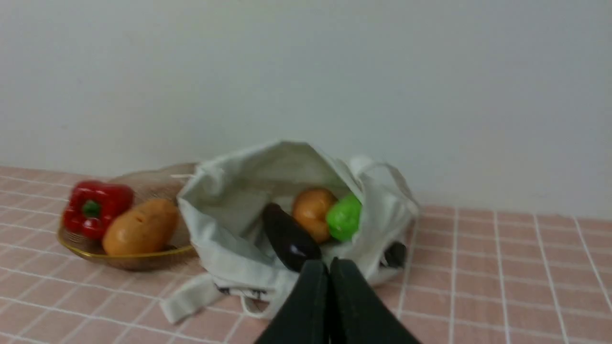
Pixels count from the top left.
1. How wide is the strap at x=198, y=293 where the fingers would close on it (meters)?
The strap at x=198, y=293: about 0.028m.
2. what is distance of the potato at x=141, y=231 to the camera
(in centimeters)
47.4cm or so.
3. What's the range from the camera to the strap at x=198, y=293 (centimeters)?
Around 42.0cm.
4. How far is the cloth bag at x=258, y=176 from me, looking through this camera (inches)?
Its depth is about 20.5in.
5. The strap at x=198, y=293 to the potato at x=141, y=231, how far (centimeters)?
It's about 10.7cm.
